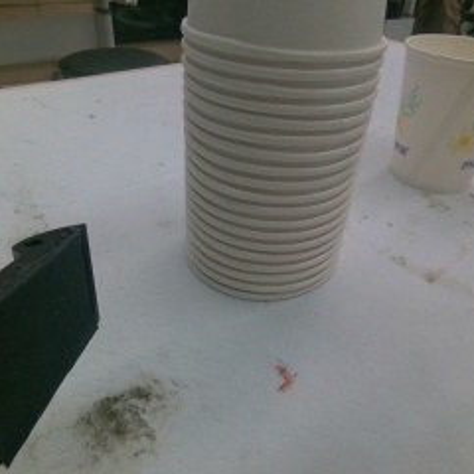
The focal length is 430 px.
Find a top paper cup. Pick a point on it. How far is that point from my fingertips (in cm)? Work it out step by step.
Where the fingertips would meet: at (295, 265), depth: about 11.4 cm
Top paper cup: at (332, 26), depth: about 12.5 cm
Forward = object depth - fingertip depth = 12.5 - 11.4 = 1.1 cm
Right of the fingertips: about 1.2 cm
Down from the fingertips: about -6.9 cm
Straight-line distance = sqrt(forward^2 + right^2 + down^2) = sqrt(1.1^2 + 1.2^2 + (-6.9)^2) = 7.1 cm
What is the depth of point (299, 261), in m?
0.175
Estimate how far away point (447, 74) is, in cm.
23.1
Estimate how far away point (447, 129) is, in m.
0.248
